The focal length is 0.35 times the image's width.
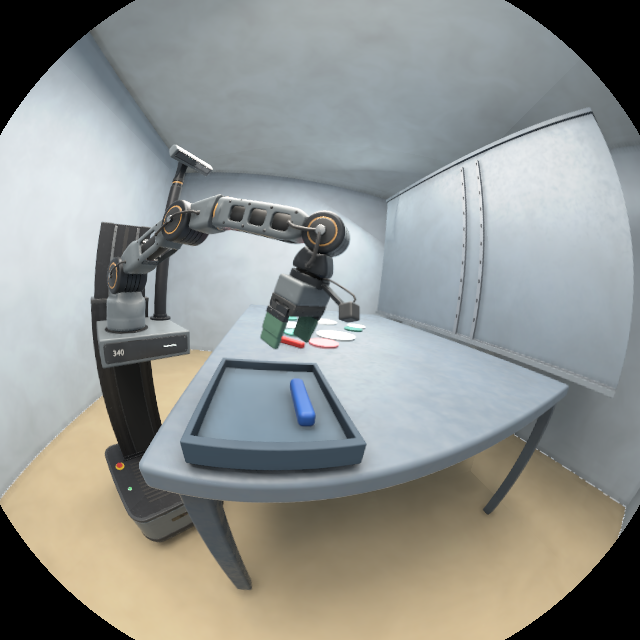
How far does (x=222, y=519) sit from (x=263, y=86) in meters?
2.371

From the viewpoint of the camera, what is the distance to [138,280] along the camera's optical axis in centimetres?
50.7

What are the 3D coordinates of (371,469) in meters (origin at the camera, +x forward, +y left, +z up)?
(0.248, -0.069, -0.202)

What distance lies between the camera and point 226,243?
281.8 cm

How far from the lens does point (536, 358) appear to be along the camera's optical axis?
0.767 m

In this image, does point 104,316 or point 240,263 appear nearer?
point 104,316

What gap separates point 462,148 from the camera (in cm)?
141.6

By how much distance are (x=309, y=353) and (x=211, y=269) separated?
2687mm

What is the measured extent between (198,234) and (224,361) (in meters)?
0.292

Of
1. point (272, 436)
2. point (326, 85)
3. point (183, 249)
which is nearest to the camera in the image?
point (272, 436)

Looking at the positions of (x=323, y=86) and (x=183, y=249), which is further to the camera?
(x=183, y=249)

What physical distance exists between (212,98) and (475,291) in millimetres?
2635

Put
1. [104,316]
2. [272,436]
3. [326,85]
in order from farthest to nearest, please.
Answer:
[326,85] → [104,316] → [272,436]

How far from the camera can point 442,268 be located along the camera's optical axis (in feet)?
5.194

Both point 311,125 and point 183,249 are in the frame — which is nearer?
point 311,125

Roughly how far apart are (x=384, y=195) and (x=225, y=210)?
346.5cm

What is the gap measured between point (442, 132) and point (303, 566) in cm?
308.0

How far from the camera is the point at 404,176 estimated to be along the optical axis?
234.2cm

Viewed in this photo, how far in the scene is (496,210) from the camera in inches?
39.74

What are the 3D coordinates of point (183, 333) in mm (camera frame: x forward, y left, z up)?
(609, 429, -42)

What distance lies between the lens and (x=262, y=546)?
58.2 cm

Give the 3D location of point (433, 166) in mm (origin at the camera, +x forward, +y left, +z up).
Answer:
(1922, -1319, 1784)

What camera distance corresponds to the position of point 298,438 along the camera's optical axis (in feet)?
0.894
